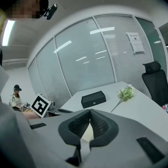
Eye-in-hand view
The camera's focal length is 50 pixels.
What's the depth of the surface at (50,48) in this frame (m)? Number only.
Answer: 1.118
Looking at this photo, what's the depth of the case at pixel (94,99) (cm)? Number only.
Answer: 45.5
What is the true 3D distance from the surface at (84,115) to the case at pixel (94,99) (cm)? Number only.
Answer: 39.5
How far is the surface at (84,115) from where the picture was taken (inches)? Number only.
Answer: 3.3
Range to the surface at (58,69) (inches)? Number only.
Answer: 46.7
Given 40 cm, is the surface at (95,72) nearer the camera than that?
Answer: No
